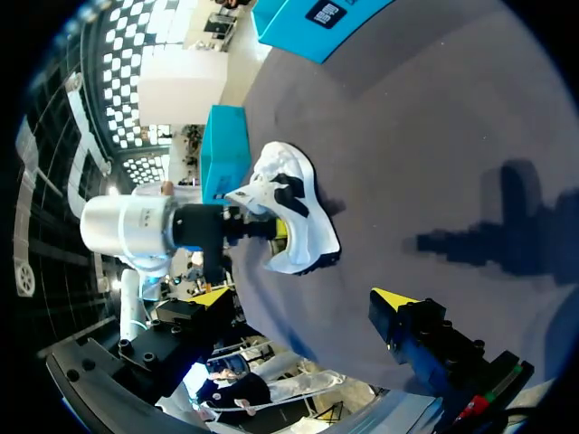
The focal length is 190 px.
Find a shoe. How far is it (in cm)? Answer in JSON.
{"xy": [308, 239], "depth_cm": 30.5}
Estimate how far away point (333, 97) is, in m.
0.28
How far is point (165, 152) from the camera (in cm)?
556.1
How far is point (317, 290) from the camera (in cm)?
38.1
